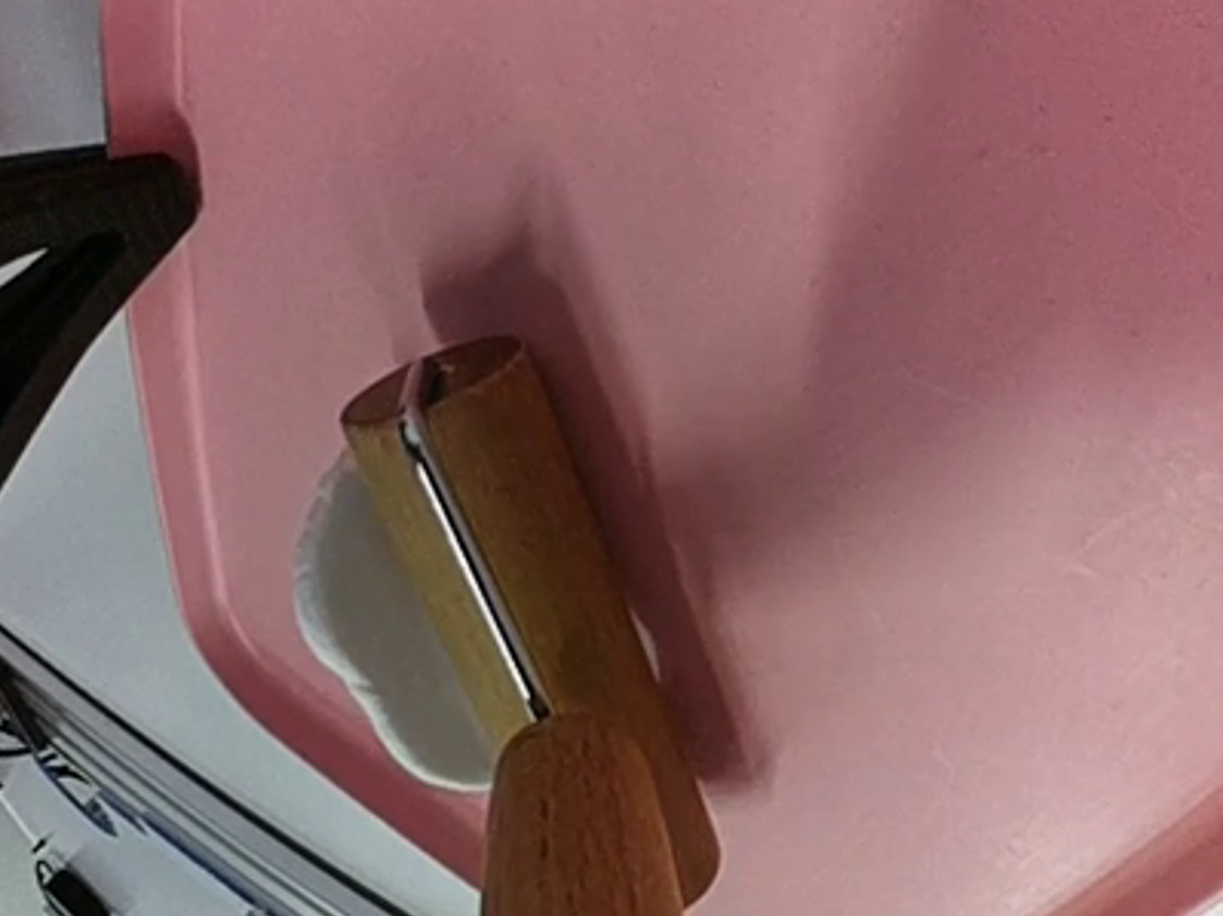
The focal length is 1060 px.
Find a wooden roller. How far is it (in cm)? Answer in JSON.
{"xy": [479, 402], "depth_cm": 14.0}
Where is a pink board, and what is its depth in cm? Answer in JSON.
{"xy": [1068, 255], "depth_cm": 10.5}
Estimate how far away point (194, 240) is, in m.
0.187
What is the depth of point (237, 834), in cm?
40.2
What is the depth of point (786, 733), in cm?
18.1
